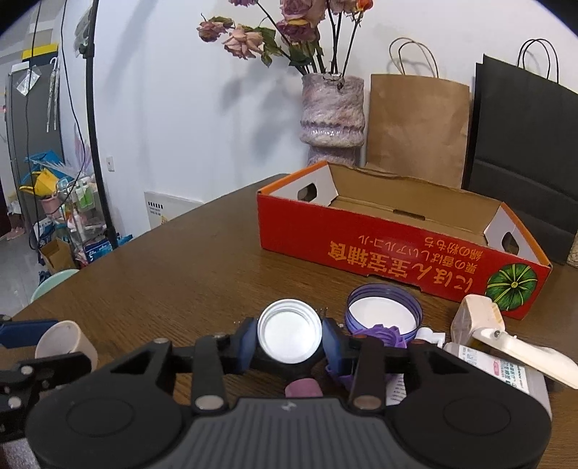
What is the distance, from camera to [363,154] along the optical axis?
0.558 m

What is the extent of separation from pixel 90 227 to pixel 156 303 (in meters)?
1.560

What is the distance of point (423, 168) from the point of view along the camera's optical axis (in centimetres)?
43.6

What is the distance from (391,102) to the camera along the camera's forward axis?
431 millimetres

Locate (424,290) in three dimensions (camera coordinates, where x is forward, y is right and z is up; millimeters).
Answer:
(247, 136, -30)

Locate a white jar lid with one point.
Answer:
(290, 337)

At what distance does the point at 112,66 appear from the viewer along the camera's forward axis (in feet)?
2.749

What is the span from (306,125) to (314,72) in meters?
0.110

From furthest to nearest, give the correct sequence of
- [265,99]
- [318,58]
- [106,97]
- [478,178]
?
[106,97] > [265,99] > [318,58] > [478,178]

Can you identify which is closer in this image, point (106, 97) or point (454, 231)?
point (454, 231)

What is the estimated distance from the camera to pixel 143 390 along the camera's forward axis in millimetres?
55

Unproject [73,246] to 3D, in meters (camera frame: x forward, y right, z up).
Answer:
(1.342, -1.437, 0.096)

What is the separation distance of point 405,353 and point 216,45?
0.876 meters

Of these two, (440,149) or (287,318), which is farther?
(440,149)

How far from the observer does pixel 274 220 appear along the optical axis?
11.40 inches

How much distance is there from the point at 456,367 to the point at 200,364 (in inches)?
3.14

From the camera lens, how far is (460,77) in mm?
362

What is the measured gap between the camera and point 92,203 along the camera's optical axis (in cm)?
120.2

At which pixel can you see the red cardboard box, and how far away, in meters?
(394,253), 0.244 meters
